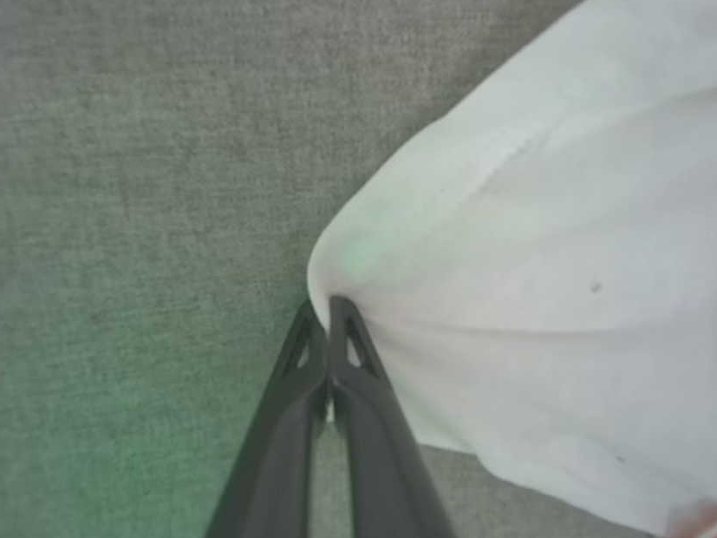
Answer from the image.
Input: Guess how far the point at [47, 44] is from the lens. Report lengths in m. Roughly is fine. Tell me briefly.
Output: 0.07 m, roughly.
Input: What's the depth to the point at [110, 383], in m? Roughly is fine. Tell me briefly.
Output: Somewhere near 0.09 m.
Input: what depth is the point at [370, 269] at
Report lengths in m. Roughly is fine. Tell me briefly.
Output: Around 0.09 m.
Input: Any idea how far the point at [649, 16] is from the point at [677, 153], in m? Roughly is fine. Tell me briefly.
Output: Estimated: 0.03 m.
Input: What's the depth of the point at [677, 153] in this frame, in m? Roughly is fine. Tell me briefly.
Output: 0.10 m, roughly.
Input: what is distance of the point at [649, 16] to the camera
Report lengths in m. Roughly is fine. Tell me briefly.
Output: About 0.09 m.
Input: What's the distance from my viewpoint to the point at [658, 250], in m? Roughly is fine. Tell me briefly.
Output: Roughly 0.11 m.
